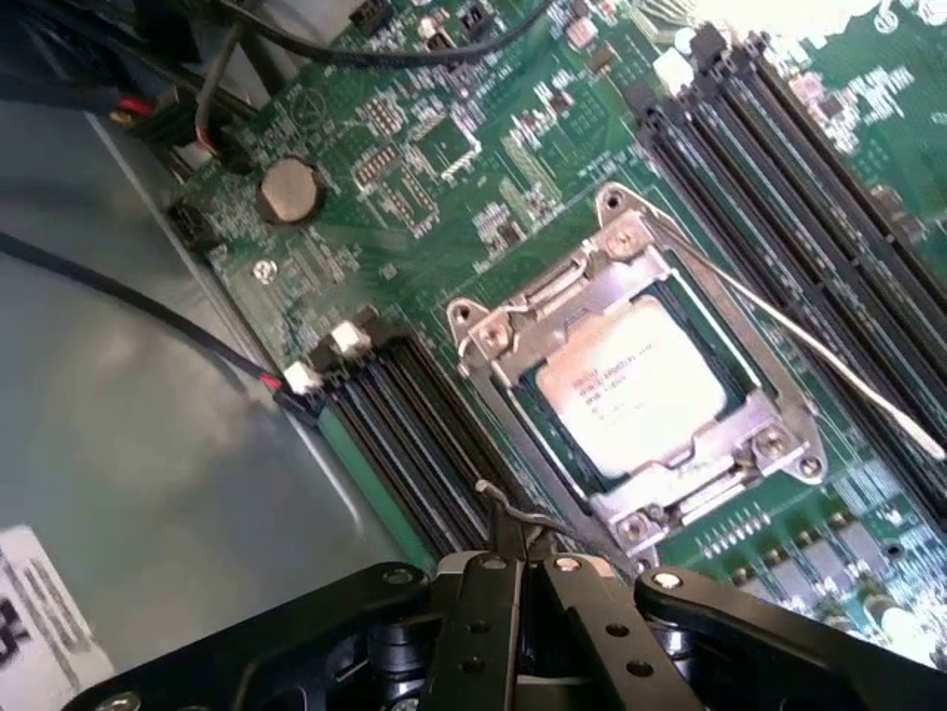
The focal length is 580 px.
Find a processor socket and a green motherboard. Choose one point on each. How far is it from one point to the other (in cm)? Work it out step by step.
Processor socket: pixel (639, 393), depth ~ 16.4 cm
Green motherboard: pixel (465, 171), depth ~ 17.9 cm
Gap across the image ~ 8.3 cm
Depth gap = 17.9 - 16.4 = 1.5 cm
Total distance = sqrt(gap across the image**2 + depth gap**2) = sqrt(8.3**2 + 1.5**2) = 8.4 cm
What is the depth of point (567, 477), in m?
0.175
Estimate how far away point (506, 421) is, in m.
0.177
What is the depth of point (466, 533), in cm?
18.4
